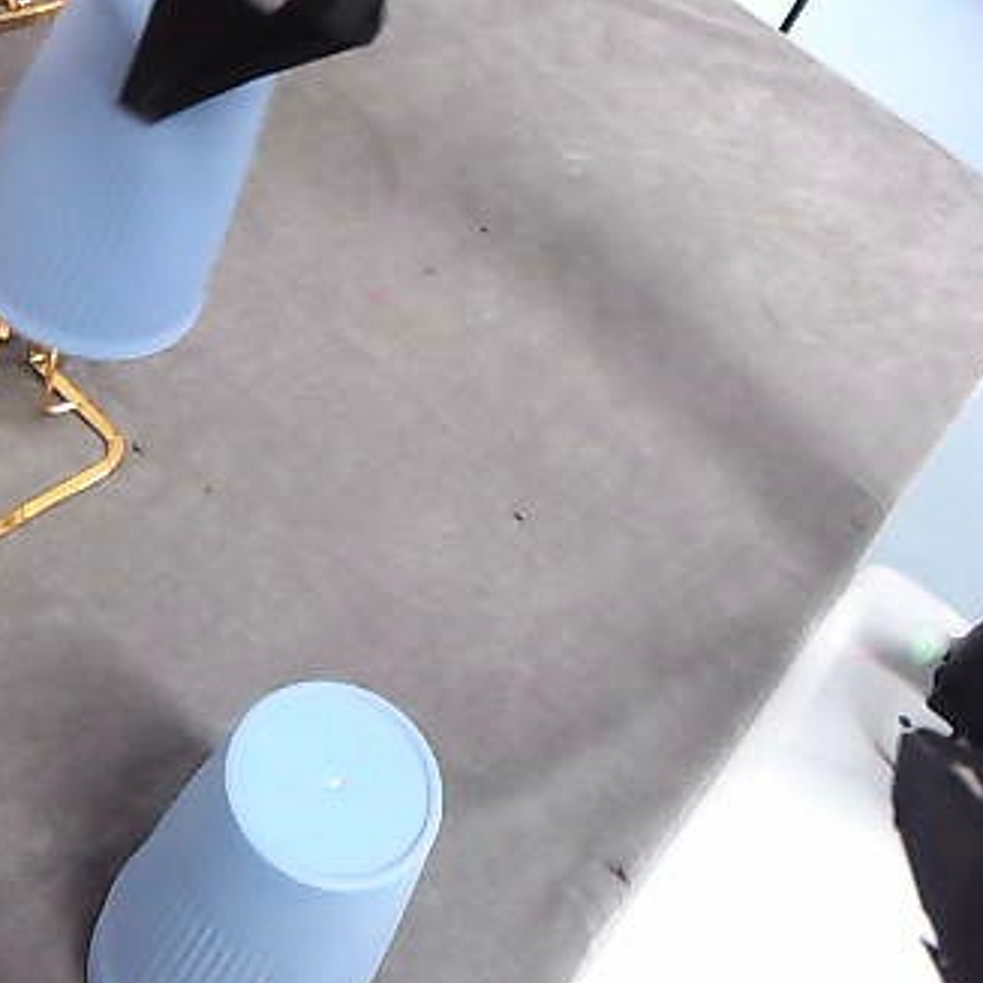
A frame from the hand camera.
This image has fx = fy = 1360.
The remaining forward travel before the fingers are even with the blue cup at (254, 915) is 17 cm.
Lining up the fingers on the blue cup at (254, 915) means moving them 4 cm left and 16 cm down.
